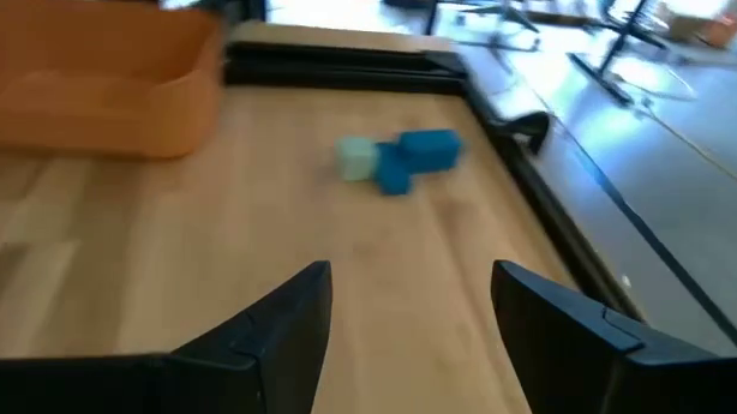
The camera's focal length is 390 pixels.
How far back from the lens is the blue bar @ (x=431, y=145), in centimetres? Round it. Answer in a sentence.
The camera is separated from the blue bar @ (x=431, y=145) by 36 centimetres.
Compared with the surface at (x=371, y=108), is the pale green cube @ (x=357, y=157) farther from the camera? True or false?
false
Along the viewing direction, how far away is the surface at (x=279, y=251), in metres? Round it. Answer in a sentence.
The distance between the lens and the surface at (x=279, y=251) is 0.29 metres.
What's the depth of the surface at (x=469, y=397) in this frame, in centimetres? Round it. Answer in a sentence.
The camera is separated from the surface at (x=469, y=397) by 23 centimetres.
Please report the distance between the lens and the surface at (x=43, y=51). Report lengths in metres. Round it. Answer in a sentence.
The distance between the lens and the surface at (x=43, y=51) is 0.38 metres.
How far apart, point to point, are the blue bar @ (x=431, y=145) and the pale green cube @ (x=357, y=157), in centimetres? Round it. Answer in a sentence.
The blue bar @ (x=431, y=145) and the pale green cube @ (x=357, y=157) are 7 centimetres apart.
